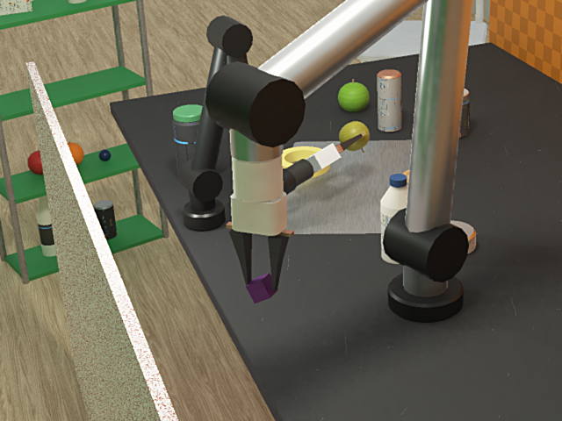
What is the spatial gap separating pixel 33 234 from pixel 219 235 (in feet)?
6.281

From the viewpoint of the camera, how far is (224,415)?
114.60 inches

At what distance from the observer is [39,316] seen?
341.1cm

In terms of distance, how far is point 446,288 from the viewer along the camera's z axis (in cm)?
184.4

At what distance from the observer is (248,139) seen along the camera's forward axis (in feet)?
4.975

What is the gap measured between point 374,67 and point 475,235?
1.035 m

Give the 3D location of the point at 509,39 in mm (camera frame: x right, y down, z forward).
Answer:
(600, -448, 2987)

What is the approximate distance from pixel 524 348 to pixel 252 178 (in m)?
0.524

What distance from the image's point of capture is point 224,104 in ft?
4.960

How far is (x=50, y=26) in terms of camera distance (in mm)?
6192

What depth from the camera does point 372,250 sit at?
2053mm

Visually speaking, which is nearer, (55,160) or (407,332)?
(407,332)

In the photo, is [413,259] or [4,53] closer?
[413,259]

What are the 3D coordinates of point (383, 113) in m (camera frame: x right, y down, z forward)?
(0.227, -0.216, 2.531)

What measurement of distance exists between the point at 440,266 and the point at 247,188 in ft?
1.309

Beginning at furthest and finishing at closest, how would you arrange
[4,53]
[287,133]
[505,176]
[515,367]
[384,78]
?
[4,53]
[384,78]
[505,176]
[515,367]
[287,133]

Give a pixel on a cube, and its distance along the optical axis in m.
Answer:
(261, 288), 1.618 m

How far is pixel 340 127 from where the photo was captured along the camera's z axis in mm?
2595
